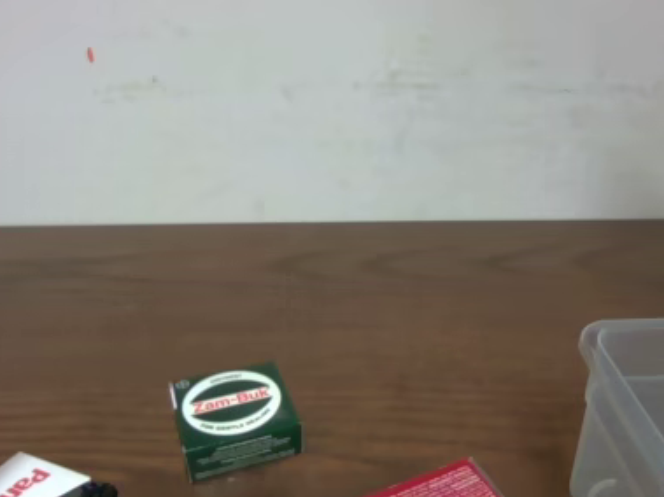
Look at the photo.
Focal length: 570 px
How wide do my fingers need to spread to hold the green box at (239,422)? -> 0.062 m wide.
